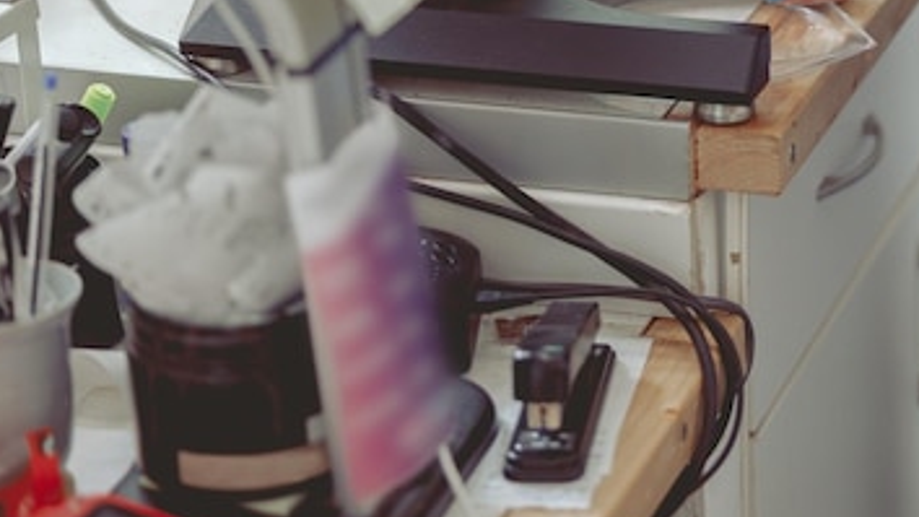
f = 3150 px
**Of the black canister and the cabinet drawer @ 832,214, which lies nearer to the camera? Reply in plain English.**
the black canister

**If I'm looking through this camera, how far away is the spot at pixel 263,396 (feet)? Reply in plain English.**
Roughly 4.8 feet.

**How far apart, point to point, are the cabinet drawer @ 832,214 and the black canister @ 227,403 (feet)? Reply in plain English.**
Best guess: 1.9 feet.

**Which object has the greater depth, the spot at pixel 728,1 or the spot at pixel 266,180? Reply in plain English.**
Probably the spot at pixel 728,1.

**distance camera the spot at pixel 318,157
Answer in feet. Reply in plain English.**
Maybe 4.6 feet.

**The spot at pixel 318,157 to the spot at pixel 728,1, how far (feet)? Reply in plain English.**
Somewhere around 1.8 feet.

